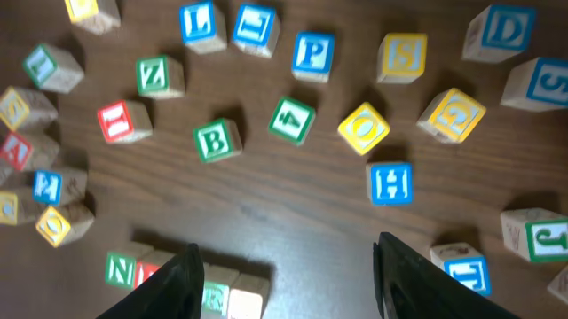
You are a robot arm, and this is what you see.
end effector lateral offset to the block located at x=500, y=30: 156 mm to the right
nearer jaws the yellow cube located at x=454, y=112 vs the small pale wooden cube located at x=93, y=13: the yellow cube
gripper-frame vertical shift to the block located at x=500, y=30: 70 mm up
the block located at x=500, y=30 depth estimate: 204 mm
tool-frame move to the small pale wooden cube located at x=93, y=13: 170 mm to the left, then 83 mm up, then 214 mm forward
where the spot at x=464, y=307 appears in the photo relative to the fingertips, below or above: below
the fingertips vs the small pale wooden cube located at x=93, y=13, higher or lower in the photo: lower
